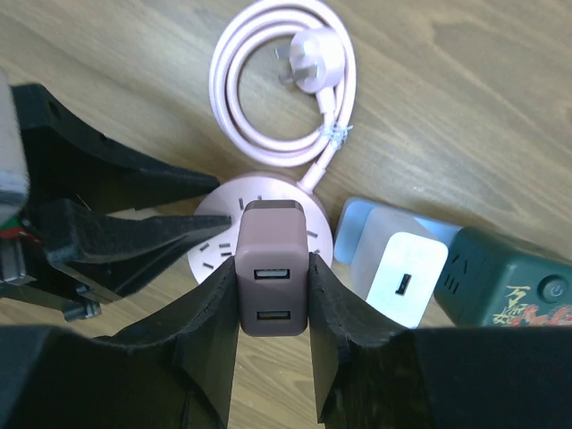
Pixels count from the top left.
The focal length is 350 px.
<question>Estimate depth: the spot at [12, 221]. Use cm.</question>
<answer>12.4 cm from the camera.</answer>
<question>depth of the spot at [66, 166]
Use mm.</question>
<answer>It's roughly 162 mm from the lens.</answer>
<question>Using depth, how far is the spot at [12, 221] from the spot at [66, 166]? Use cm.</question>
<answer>~4.5 cm</answer>
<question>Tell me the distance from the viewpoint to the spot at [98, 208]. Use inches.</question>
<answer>The spot at [98, 208] sits about 8.2 in away.</answer>
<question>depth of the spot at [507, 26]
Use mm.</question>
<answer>Roughly 231 mm.</answer>
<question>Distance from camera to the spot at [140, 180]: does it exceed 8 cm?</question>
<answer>Yep.</answer>
